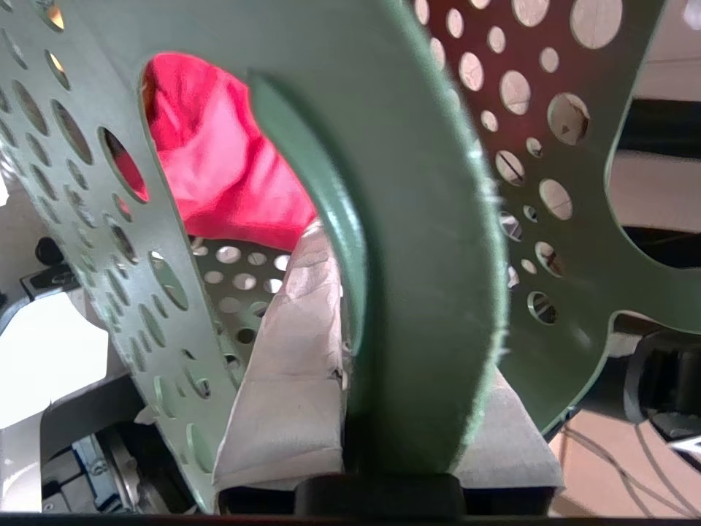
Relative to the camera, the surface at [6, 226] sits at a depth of 55.9 cm.
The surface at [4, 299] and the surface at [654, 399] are 56.5 cm apart.
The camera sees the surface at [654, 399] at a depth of 43.3 cm.
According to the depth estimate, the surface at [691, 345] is 42.1 cm from the camera.
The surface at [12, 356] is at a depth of 38.9 cm.
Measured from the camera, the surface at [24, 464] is 41.9 cm away.
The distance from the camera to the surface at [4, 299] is 37.0 cm.
